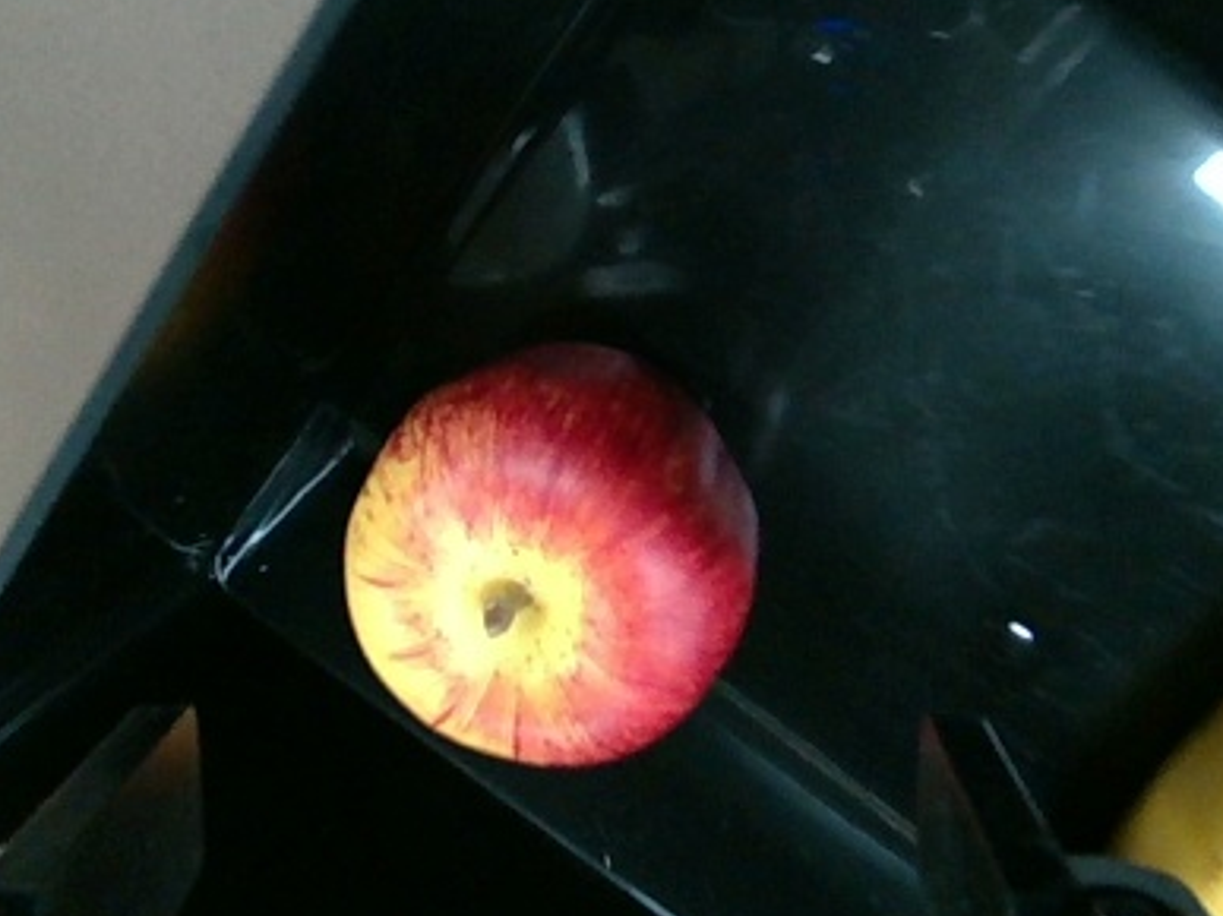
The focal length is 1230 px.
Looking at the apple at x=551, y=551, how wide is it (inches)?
2.6 in
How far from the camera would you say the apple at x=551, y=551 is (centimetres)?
19.8 cm
